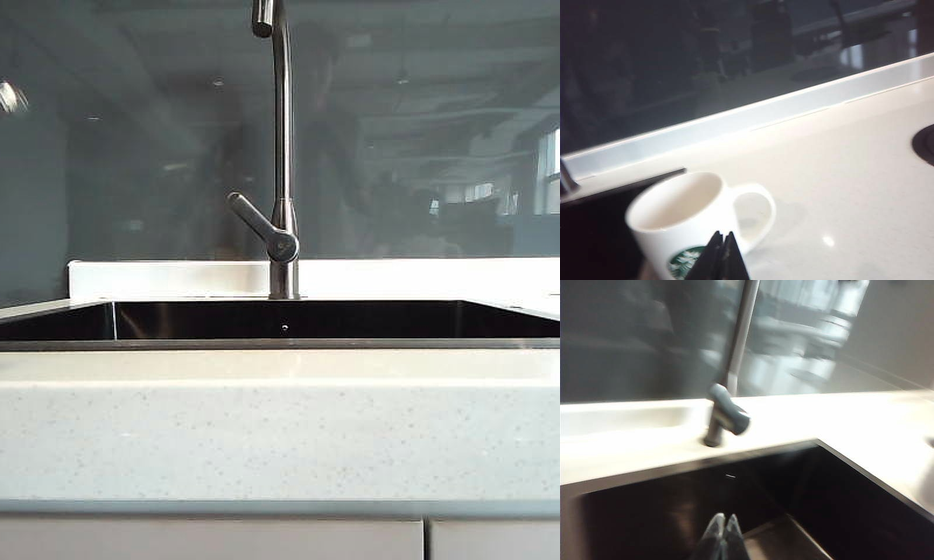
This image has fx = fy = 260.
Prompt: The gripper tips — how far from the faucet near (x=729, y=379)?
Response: approx. 37.2 cm

